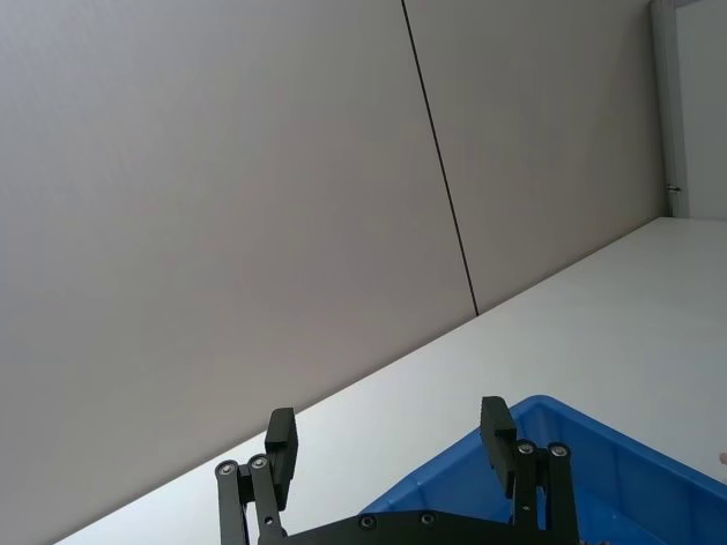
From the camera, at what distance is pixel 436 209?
1.966 ft

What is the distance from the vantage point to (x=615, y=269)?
0.67 meters

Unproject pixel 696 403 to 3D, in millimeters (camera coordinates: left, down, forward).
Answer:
(-293, 116, 399)

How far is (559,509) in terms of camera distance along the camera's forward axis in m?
0.14

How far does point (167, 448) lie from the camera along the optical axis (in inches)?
19.19

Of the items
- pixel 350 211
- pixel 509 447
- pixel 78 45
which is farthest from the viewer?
pixel 350 211

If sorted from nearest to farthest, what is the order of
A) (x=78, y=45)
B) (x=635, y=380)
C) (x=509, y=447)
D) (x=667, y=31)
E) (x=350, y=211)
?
1. (x=509, y=447)
2. (x=78, y=45)
3. (x=635, y=380)
4. (x=350, y=211)
5. (x=667, y=31)

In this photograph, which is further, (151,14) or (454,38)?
(454,38)

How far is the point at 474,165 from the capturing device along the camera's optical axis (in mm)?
613

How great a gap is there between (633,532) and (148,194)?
486 mm

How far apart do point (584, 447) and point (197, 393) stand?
0.38 metres

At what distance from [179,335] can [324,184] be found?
8.97 inches

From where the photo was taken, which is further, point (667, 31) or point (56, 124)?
point (667, 31)

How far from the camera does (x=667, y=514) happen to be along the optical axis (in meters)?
0.28

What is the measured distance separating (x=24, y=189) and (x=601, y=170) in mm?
750

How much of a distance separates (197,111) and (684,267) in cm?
65.1

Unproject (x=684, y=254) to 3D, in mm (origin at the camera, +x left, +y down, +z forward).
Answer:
(-464, -26, 651)

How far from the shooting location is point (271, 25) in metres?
0.47

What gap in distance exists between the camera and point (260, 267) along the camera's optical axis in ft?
1.65

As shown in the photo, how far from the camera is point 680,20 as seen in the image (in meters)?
0.62

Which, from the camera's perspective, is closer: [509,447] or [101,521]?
[509,447]

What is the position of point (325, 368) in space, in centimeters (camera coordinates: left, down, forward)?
(4.7, 11.8, 56.3)

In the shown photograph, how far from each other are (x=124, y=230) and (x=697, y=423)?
54.0 cm
